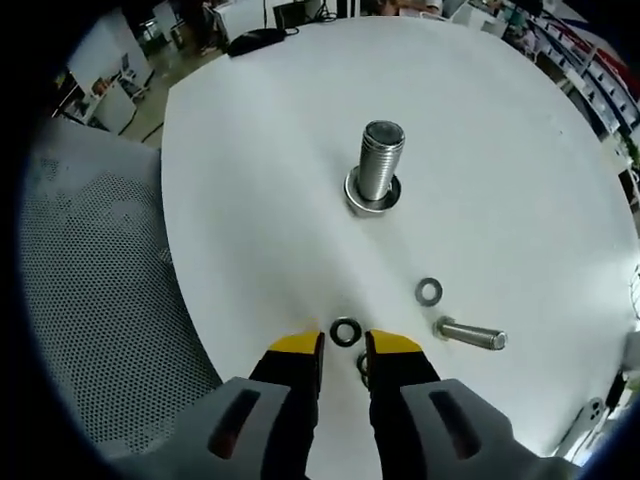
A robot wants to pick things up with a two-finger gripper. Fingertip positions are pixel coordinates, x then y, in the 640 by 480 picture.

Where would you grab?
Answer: [[340, 162], [412, 180]]

